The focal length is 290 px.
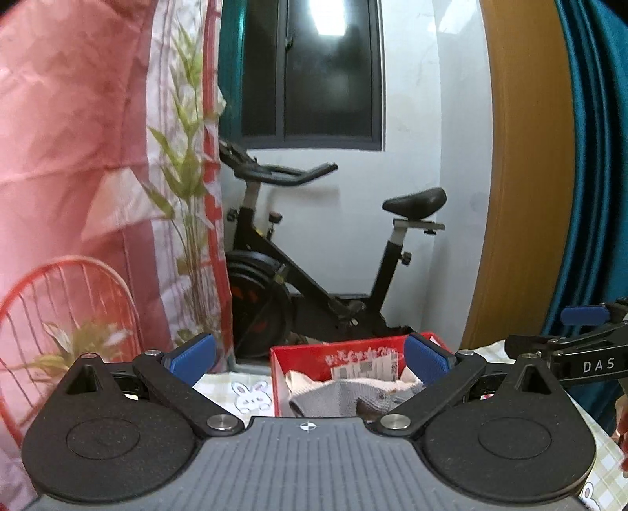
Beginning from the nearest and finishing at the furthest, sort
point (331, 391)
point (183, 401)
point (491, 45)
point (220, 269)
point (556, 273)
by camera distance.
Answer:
1. point (183, 401)
2. point (331, 391)
3. point (491, 45)
4. point (556, 273)
5. point (220, 269)

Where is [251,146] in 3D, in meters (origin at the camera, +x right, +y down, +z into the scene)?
(-0.293, -0.599, 1.387)

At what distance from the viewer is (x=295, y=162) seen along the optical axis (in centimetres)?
130.8

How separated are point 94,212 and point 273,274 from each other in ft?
2.560

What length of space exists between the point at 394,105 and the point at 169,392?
55.11 inches

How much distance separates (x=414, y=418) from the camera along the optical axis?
0.197 feet

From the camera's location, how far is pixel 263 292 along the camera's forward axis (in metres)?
1.177

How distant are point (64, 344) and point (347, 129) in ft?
4.648

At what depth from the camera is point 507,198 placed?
66.0 cm

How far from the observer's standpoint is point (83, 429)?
0.143ft

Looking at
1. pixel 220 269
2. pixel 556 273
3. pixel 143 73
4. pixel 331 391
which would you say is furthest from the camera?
pixel 220 269

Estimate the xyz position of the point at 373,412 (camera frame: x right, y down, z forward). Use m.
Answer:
(0.087, 0.200, 0.354)

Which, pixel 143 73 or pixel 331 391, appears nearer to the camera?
pixel 331 391

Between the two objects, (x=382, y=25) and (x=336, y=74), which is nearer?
(x=382, y=25)

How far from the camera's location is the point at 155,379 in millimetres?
75

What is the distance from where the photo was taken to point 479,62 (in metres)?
0.672

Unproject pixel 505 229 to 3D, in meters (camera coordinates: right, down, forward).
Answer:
(0.551, -0.099, 0.688)

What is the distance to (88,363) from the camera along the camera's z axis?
0.075 metres

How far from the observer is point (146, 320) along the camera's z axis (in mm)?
619

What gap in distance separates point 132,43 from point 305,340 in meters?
1.272

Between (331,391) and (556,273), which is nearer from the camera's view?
(331,391)

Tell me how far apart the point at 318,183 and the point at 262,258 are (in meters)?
0.448

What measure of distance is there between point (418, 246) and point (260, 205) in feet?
2.599
